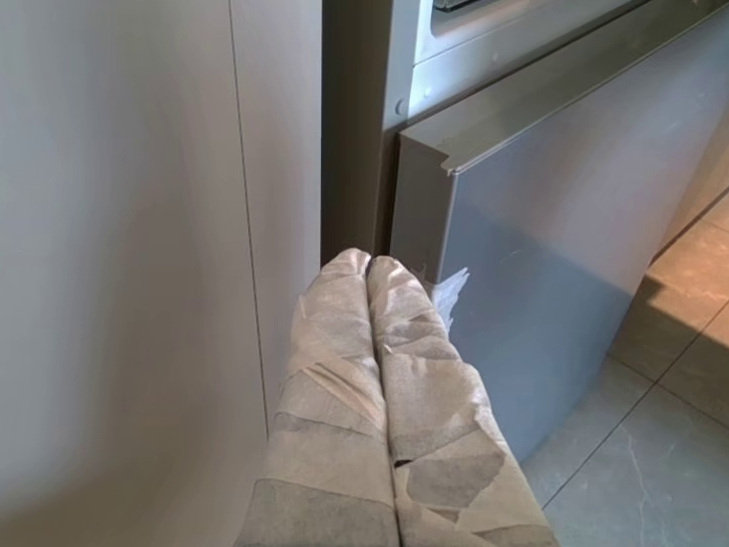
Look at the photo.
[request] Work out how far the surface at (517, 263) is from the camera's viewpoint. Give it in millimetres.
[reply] Estimated at 600 millimetres.
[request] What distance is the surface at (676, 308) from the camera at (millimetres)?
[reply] About 1510 millimetres.
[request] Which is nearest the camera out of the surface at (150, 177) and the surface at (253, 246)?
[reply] The surface at (150, 177), by the look of it.
